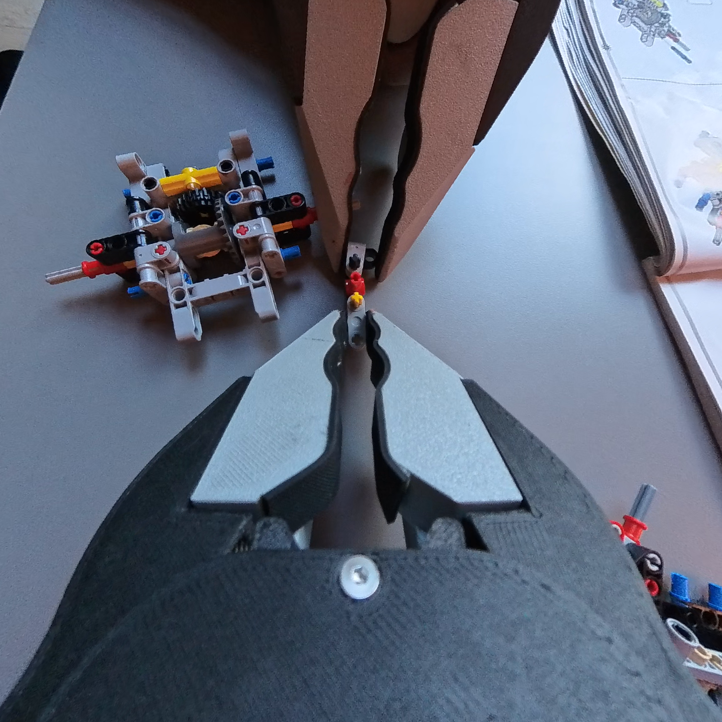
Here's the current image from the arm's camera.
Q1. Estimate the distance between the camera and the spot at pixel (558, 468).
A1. 0.072 m

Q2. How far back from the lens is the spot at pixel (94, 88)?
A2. 0.169 m

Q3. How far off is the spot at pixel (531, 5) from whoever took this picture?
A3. 0.102 m

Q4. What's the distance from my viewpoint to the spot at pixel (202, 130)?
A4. 0.169 m

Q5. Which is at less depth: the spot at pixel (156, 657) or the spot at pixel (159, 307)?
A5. the spot at pixel (156, 657)

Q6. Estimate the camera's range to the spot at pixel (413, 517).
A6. 0.074 m

